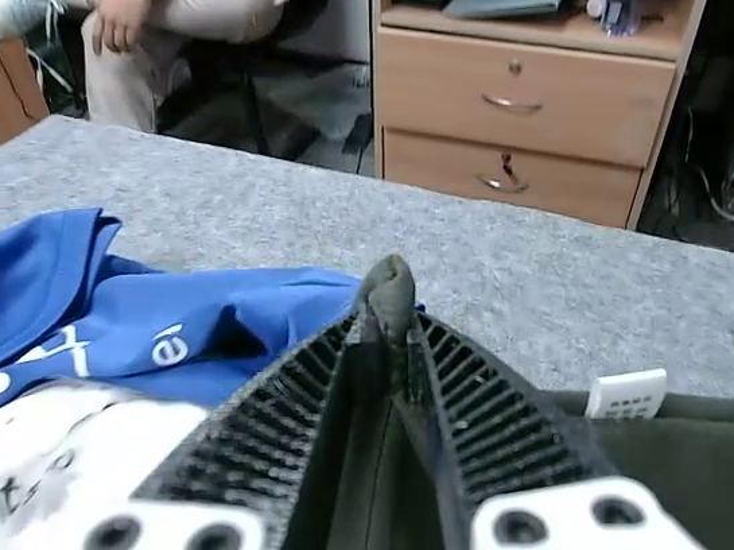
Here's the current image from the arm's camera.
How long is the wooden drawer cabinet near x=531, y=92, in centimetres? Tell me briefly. The overall length of the wooden drawer cabinet near x=531, y=92 works out to 48.2 cm.
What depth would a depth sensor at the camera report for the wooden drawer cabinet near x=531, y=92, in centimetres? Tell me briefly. The distance between the lens and the wooden drawer cabinet near x=531, y=92 is 104.4 cm.
